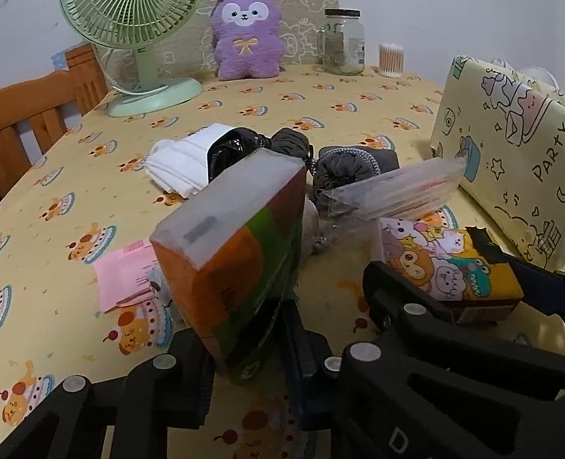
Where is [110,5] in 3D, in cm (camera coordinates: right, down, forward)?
(-20.5, -28.6, 25.0)

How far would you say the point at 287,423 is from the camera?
0.093 metres

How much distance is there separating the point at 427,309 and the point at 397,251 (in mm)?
45

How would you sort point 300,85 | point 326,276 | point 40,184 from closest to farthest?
point 326,276 < point 40,184 < point 300,85

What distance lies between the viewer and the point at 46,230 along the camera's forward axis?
18.2cm

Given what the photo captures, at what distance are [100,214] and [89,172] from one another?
0.093 metres

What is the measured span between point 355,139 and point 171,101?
11.68 inches

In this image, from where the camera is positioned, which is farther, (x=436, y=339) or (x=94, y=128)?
(x=94, y=128)

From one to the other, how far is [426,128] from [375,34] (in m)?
0.453

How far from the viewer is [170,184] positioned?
19.5cm

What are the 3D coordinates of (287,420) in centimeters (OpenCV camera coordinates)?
(0.4, 7.0, 9.4)

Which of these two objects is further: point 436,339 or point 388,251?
point 388,251

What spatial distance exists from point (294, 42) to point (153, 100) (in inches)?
14.42

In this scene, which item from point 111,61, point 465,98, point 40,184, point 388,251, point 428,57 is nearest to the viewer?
point 388,251

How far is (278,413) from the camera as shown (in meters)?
0.096

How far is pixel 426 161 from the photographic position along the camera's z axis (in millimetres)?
159

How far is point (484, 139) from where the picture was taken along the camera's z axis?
0.167m

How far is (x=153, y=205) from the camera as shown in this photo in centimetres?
20.2

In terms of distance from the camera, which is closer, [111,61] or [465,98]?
[465,98]

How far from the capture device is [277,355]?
115 millimetres

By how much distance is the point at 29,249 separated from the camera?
0.165 metres

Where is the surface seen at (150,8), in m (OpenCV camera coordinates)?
(-0.163, -0.293, 0.283)

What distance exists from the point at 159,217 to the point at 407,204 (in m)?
0.156
